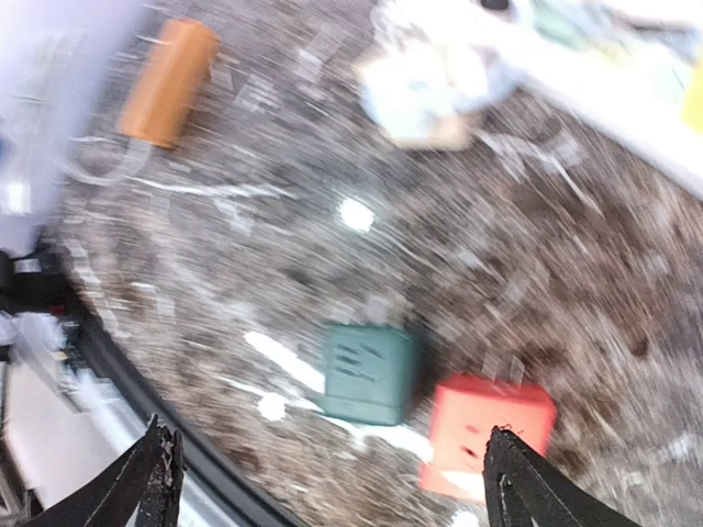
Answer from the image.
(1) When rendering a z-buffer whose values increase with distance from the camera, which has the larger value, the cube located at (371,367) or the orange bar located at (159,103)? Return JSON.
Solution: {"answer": "the orange bar"}
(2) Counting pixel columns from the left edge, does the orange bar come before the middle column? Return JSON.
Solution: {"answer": "yes"}
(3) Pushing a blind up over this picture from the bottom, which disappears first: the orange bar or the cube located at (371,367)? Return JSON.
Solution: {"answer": "the cube"}
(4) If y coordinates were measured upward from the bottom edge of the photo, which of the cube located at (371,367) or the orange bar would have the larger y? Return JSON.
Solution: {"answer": "the orange bar"}
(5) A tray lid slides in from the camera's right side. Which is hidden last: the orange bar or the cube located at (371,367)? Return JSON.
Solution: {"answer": "the orange bar"}
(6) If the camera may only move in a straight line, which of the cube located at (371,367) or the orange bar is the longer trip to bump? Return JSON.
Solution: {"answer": "the orange bar"}
